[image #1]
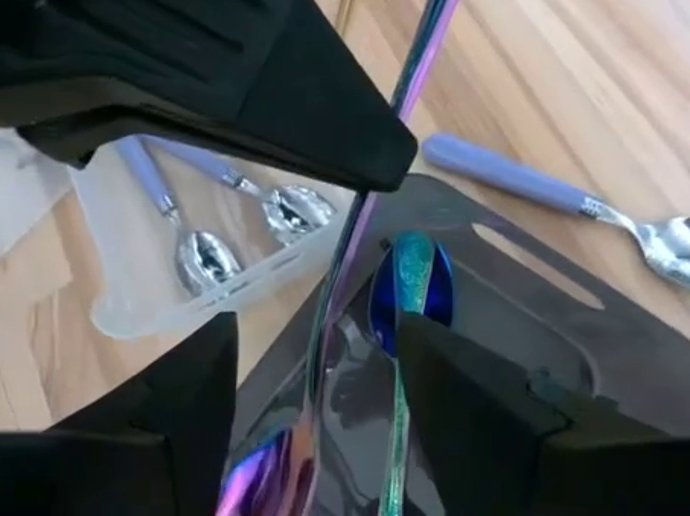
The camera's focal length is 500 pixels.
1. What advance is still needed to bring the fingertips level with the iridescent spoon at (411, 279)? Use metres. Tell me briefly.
Looks like 0.139m.
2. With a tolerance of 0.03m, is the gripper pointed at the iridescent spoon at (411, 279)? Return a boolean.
false
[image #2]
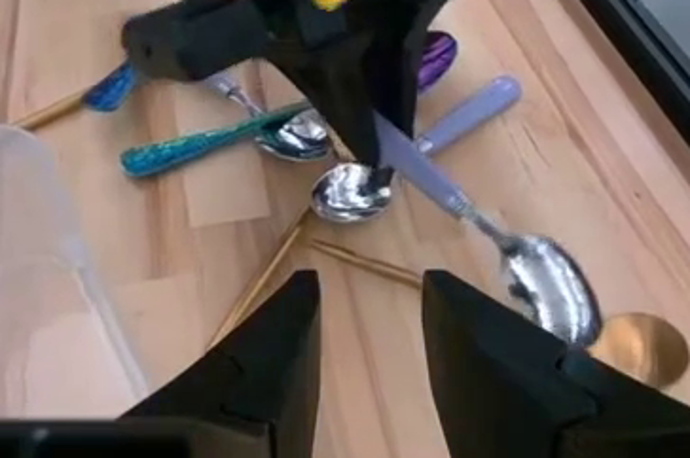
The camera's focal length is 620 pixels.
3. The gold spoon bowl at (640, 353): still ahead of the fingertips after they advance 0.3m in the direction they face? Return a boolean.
false
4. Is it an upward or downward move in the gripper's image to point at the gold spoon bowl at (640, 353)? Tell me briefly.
Direction: down.
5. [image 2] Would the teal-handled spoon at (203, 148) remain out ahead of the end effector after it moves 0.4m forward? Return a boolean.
false
